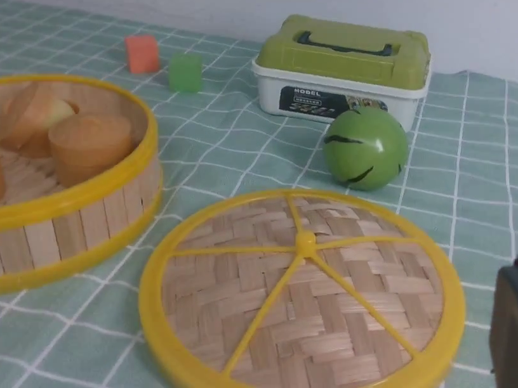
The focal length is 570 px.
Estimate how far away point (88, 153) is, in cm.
44.9
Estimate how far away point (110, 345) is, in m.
0.368
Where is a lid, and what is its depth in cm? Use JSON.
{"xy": [323, 47], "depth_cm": 61.9}
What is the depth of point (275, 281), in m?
0.374
